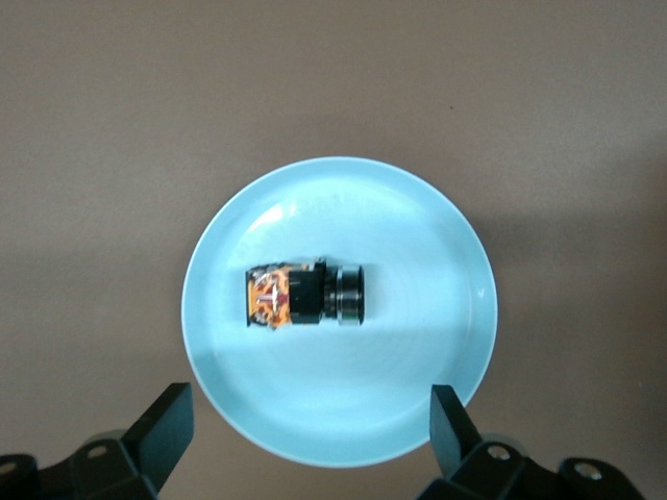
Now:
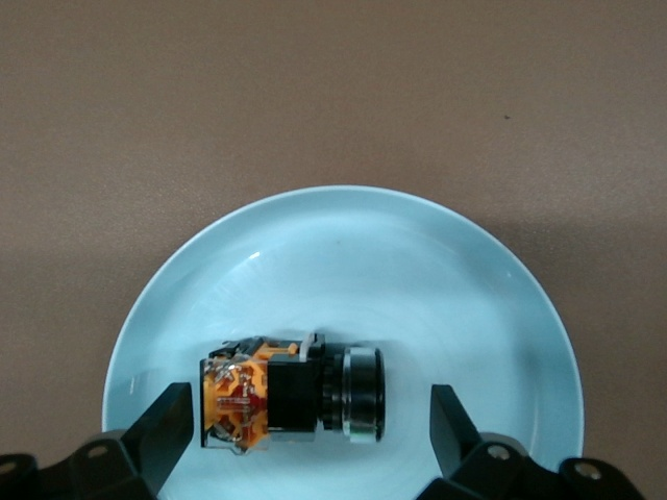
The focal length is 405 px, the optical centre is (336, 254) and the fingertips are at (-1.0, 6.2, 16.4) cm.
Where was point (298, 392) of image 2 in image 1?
[308, 291]
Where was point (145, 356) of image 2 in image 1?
[206, 274]
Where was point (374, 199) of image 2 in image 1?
[359, 167]
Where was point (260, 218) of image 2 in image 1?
[280, 180]
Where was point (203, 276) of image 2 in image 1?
[243, 220]
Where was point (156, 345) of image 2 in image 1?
[213, 268]
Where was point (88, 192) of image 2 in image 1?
[163, 164]
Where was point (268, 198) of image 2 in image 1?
[286, 166]
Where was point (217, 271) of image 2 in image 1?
[252, 217]
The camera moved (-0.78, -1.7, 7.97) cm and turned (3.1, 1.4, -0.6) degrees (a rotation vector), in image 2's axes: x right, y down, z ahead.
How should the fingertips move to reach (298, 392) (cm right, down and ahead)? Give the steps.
In image 1: (308, 291)
Lens distortion: small
Corrected for the turn = (308, 291) rotated by (-3.1, -1.4, 0.6) degrees = (297, 313)
Parallax in y = 313 − 392 = -79 px
Pixels from centre = 313 − 254 = 59 px
Depth = (focal length × move down − pixels from centre × move ahead) / parallax = (405 × (-1.7) − 59 × 7.97) / (-79) = (-688.5 − 470.23) / (-79) = -1158.73 / (-79) = 14.7 cm
Right of the camera = (x − centre x) × depth / focal length = (298 − 336) × 14.7 / 405 = -1.4 cm
Down from the camera = (y − centre y) × depth / focal length = (392 − 254) × 14.7 / 405 = 5.0 cm
Offset = (right, down, depth) − fingertips = (-1.4, 5.0, 14.7) − (-1.0, 6.2, 16.4) = (-0.4, -1.2, -1.7) cm
Is that point where the fingertips would close? maybe
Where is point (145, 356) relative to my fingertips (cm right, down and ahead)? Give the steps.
In image 1: (206, 274)
Lens distortion: small
Corrected for the turn = (206, 274) rotated by (-3.1, -1.4, 0.6) degrees = (194, 295)
Parallax in y = 295 − 356 = -61 px
Pixels from centre = 295 − 254 = 41 px
Depth = (focal length × move down − pixels from centre × move ahead) / parallax = (405 × (-1.7) − 41 × 7.97) / (-61) = (-688.5 − 326.77) / (-61) = -1015.27 / (-61) = 16.6 cm
Right of the camera ≈ -8.0 cm
Down from the camera ≈ 4.3 cm
Offset = (right, down, depth) − fingertips = (-8.0, 4.3, 16.6) − (-1.0, 6.2, 16.4) = (-7.0, -1.9, 0.2) cm
Is that point where the fingertips would close? no
